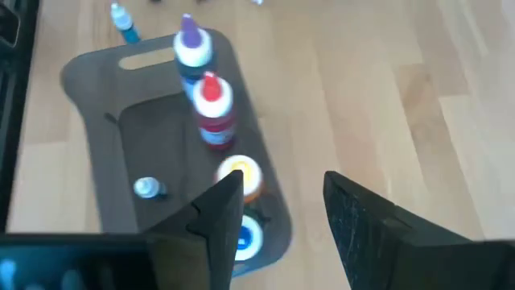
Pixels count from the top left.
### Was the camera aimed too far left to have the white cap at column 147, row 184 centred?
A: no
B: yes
A: no

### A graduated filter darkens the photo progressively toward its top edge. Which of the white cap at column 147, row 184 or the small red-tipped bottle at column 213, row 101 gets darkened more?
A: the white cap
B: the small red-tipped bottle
B: the small red-tipped bottle

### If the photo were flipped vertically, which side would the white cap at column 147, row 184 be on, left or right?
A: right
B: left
B: left

